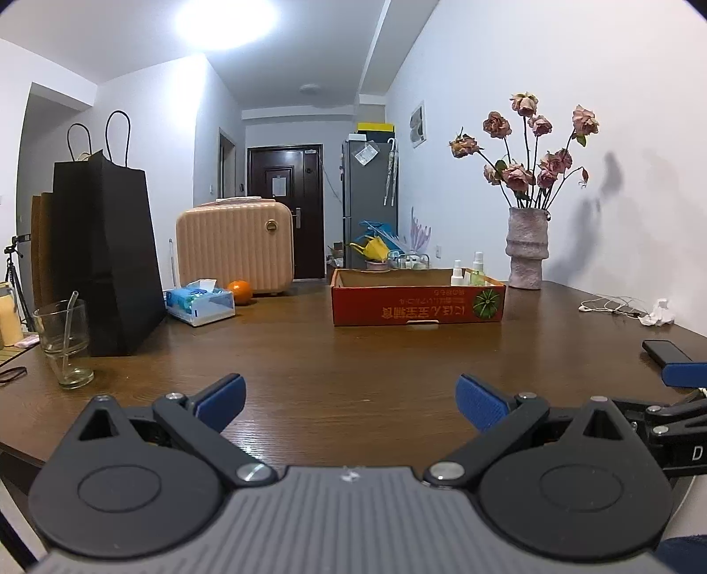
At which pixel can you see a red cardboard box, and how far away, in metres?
(418,305), 0.586 metres

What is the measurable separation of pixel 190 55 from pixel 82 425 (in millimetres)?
3703

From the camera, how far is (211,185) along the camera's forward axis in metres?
3.274

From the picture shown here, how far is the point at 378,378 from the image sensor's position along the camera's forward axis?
39.6cm

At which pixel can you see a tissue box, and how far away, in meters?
[199,303], 0.590 meters

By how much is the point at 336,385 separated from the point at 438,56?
2392 mm

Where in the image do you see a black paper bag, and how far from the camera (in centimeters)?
(106, 261), 39.9 centimeters

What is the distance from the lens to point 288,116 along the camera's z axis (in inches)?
176.16

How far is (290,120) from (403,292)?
5005mm

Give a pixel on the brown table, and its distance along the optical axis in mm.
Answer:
[336, 353], 471 mm

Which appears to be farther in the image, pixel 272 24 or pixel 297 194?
pixel 297 194

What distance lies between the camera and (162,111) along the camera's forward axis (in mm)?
2471

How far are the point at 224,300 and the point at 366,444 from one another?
47.3 cm

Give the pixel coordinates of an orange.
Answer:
(241, 292)

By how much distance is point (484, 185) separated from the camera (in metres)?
1.546

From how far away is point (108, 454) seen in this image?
0.166ft

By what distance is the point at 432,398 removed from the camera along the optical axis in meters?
0.341

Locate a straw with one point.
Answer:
(65, 342)

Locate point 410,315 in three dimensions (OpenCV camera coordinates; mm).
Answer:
(106, 40, 590)

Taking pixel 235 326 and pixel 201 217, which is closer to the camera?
pixel 235 326

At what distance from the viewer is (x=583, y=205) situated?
836mm

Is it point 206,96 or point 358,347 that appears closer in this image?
point 358,347

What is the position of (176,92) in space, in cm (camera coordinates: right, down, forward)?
(-170.8, -196.3, 245.2)
